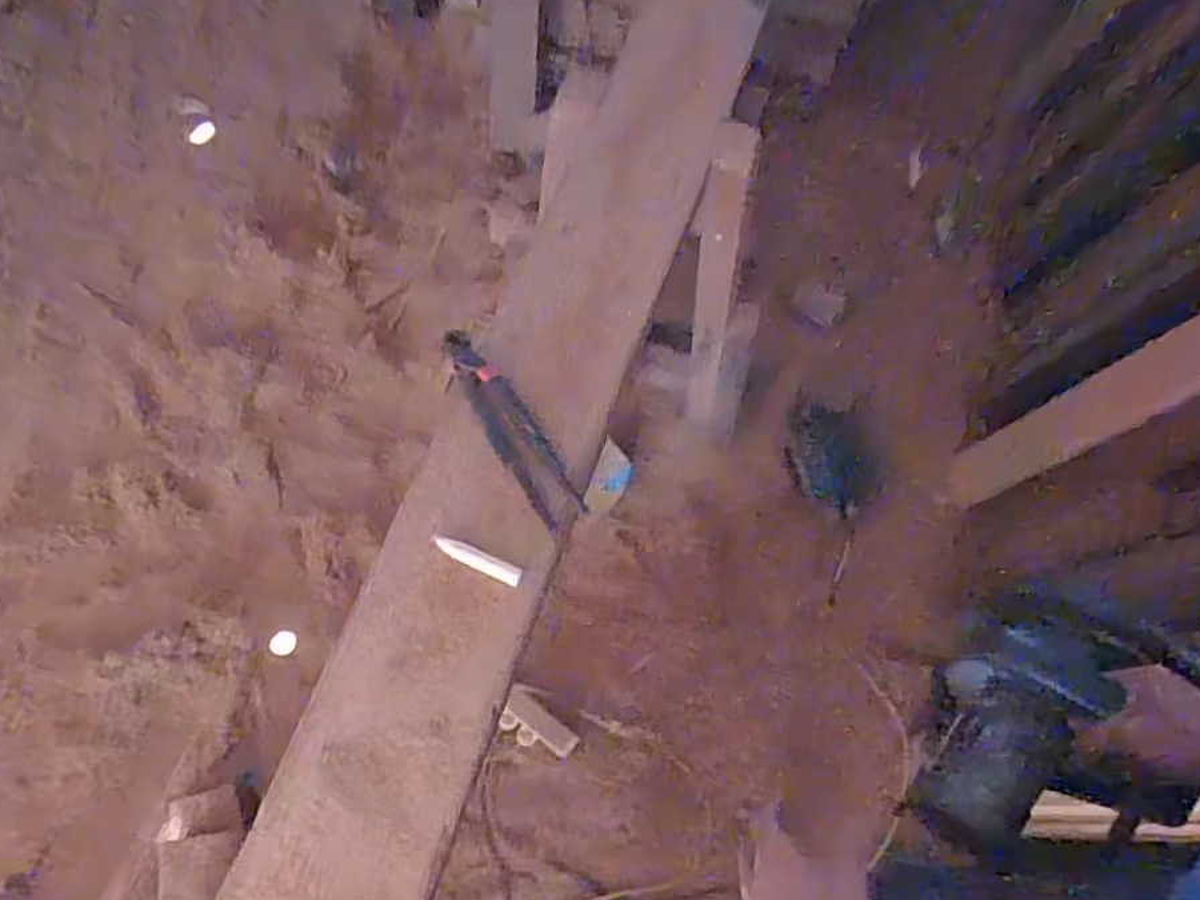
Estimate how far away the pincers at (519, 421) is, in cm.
70.9
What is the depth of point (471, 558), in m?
0.65
